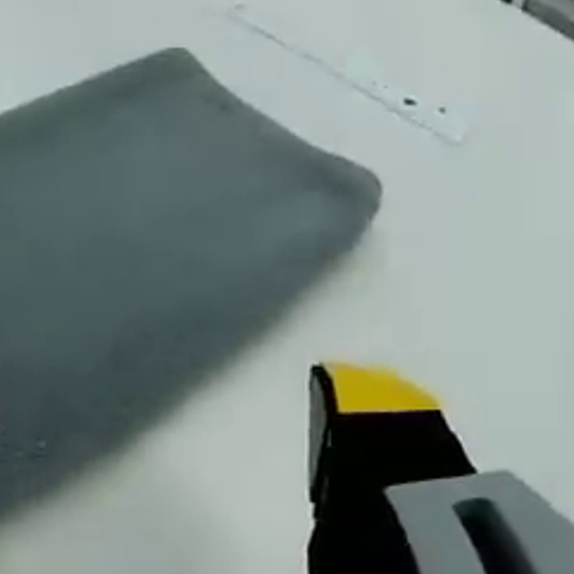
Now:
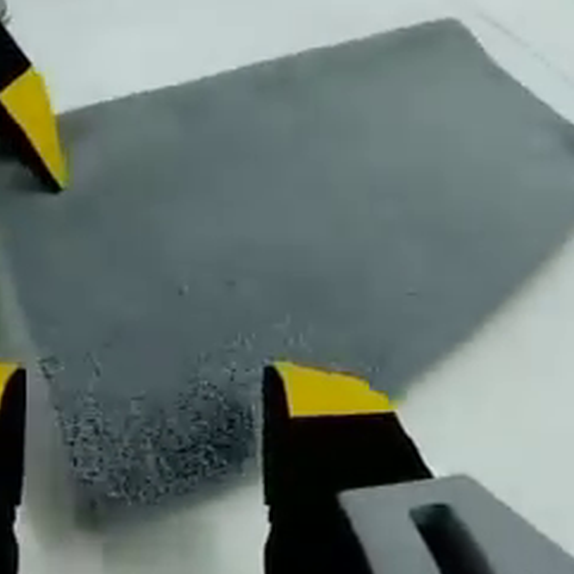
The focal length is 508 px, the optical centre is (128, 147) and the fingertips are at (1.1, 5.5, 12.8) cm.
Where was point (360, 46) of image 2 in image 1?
[76, 93]
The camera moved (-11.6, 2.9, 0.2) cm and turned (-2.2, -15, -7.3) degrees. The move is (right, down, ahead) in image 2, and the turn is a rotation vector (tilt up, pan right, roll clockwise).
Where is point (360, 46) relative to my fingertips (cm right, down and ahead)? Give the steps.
In image 1: (76, 93)
Lens distortion: too large to triangulate
Depth: about 31.5 cm
Right of the camera: about 15.8 cm
Down from the camera: about -6.9 cm
From the fingertips = (right, down, depth) - fingertips = (15.8, -6.9, 31.5) - (1.1, 5.5, 12.8) = (14.7, -12.4, 18.7) cm
If I closed now, would that point be between the fingertips? no
